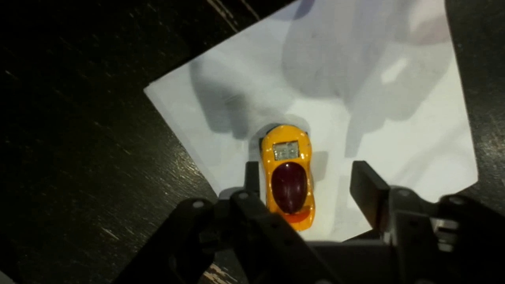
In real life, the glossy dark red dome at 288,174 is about 3.2 cm long.
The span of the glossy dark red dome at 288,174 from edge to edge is 2.1 cm.
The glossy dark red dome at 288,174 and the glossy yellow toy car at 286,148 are 1.6 cm apart.
